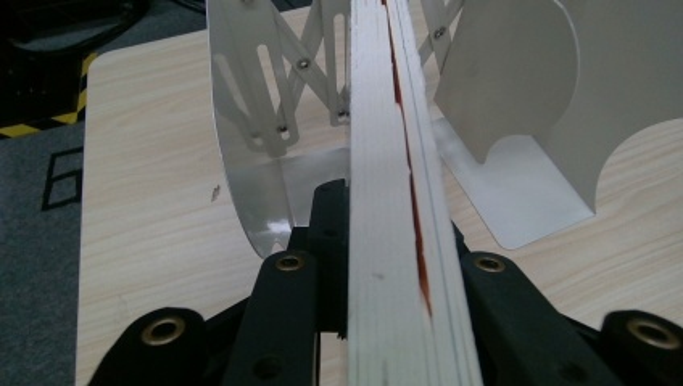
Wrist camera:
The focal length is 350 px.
point (237,188) or point (4,203) farther away: point (4,203)
range point (277,111) to point (4,203): 45.4 in
point (616,18) camera depth: 8.6 in
direct distance point (429,135)–point (271,333): 2.4 in
spatial distance point (616,18) to point (237,188): 10.0 in
